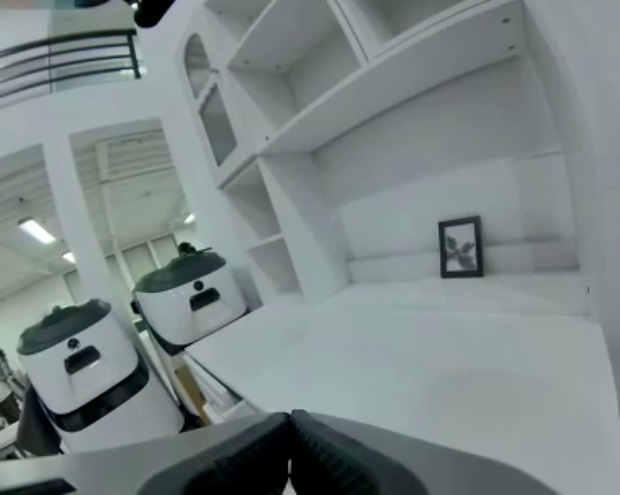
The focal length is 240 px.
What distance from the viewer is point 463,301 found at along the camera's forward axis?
51.1 centimetres

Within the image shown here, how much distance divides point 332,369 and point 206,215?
162.5 cm

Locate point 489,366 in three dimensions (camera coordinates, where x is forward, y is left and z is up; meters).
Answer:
(0.302, -0.279, -0.169)

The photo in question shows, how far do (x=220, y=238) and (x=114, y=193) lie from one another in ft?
8.849

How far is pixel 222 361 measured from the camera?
58.5 centimetres

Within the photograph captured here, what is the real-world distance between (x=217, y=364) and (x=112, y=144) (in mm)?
2632

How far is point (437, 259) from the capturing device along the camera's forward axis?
69.0 centimetres

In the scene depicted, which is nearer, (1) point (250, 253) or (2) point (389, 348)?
(2) point (389, 348)

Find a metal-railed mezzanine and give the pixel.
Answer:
(10,75)

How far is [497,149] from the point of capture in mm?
531

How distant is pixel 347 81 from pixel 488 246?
533 mm

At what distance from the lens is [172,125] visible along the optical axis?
173.1 centimetres

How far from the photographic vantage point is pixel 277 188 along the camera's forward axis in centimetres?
78.6

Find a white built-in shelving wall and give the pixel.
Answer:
(415, 47)

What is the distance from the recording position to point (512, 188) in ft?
1.734

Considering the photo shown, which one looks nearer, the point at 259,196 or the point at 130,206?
the point at 259,196

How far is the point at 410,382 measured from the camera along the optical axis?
33.2 cm

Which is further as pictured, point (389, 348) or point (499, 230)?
point (499, 230)

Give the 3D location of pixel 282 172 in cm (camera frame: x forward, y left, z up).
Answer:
(80.7, 8.8, 25.0)
